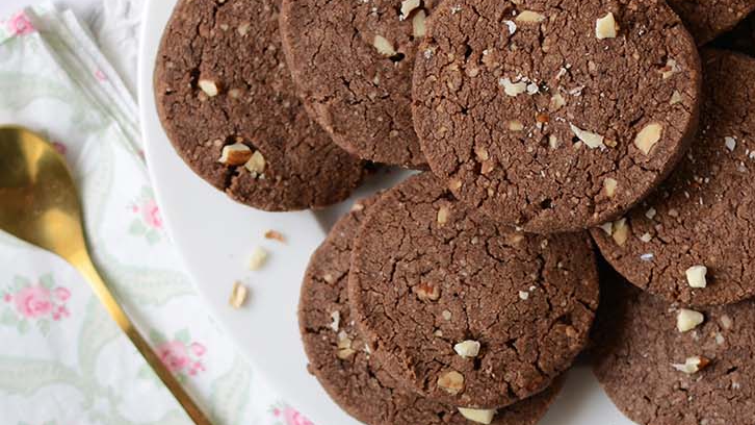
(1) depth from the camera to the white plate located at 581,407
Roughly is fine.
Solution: 17 in.
